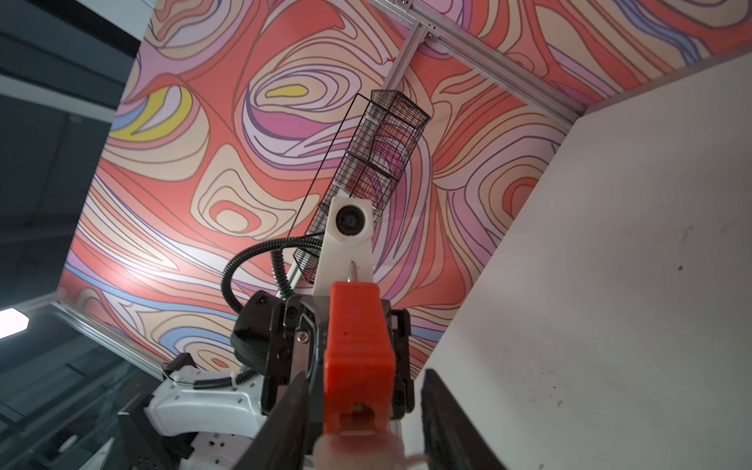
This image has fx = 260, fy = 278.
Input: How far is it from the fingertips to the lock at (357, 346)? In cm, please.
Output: 2.0
